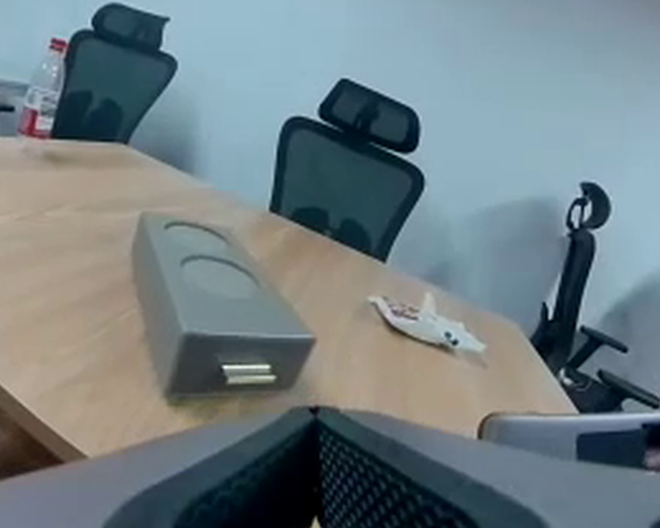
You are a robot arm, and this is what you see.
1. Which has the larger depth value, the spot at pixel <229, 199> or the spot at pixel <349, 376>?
the spot at pixel <229, 199>
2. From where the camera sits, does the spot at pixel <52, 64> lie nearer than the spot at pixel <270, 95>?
yes
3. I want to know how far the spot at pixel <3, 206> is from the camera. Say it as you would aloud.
forty centimetres
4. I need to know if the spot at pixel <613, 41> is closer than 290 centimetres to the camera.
yes
